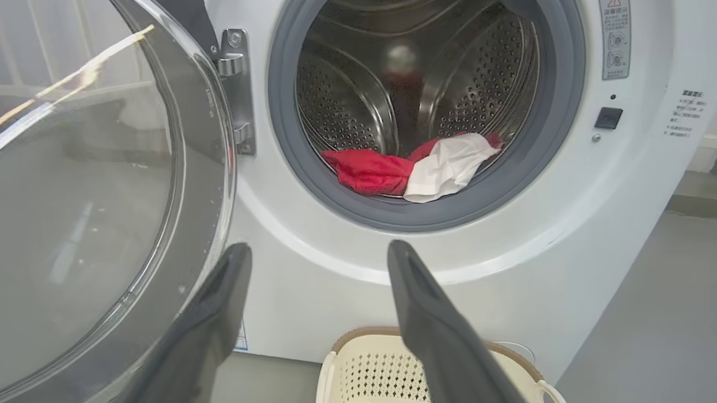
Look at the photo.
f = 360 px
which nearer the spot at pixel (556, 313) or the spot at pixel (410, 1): spot at pixel (556, 313)
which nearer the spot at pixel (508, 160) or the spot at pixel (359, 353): spot at pixel (508, 160)
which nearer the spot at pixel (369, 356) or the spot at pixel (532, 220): spot at pixel (532, 220)
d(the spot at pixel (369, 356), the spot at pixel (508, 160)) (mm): 342
